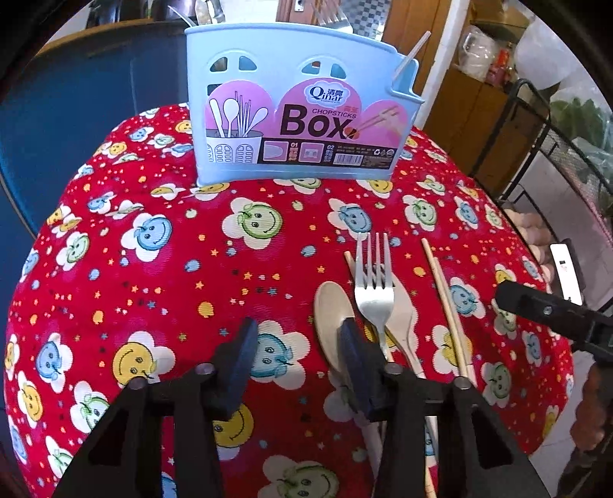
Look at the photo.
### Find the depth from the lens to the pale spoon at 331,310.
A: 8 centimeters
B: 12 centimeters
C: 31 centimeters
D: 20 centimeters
B

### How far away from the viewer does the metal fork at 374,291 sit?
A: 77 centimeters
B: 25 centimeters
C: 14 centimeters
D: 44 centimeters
C

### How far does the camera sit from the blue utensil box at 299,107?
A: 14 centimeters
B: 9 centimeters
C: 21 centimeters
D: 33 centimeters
A

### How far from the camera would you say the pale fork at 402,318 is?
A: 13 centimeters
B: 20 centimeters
A

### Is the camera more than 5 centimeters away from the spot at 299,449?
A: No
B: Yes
B

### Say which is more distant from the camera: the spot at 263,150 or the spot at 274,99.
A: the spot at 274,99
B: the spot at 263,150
B

